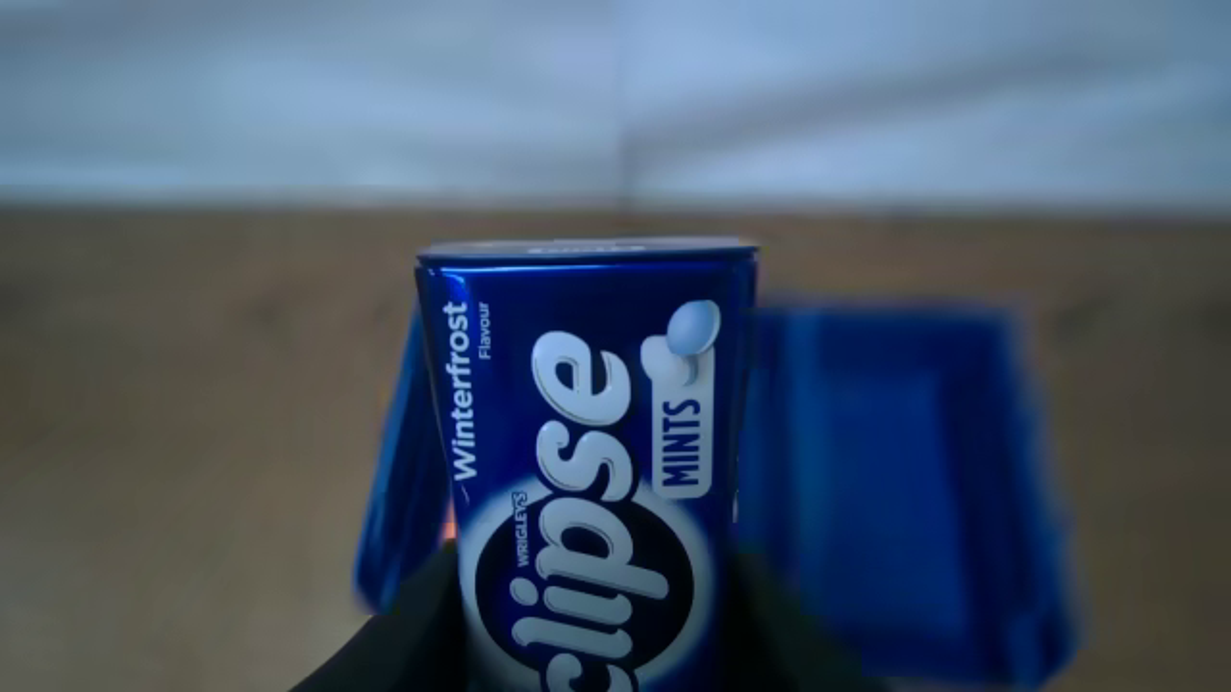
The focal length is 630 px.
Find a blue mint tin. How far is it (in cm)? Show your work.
Pixel: (576, 462)
Edge pixels: (447, 465), (733, 465)
Span in pixels = 733 - 447 = 286 px
True span ≈ 3.2 cm
Depth = focal length * true span / span in pixels = 630 * 3.2 / 286 = 7.0 cm
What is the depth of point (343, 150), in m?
0.426
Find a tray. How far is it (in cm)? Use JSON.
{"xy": [904, 479], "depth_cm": 34.7}
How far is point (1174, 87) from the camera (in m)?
0.330
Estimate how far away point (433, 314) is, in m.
0.069
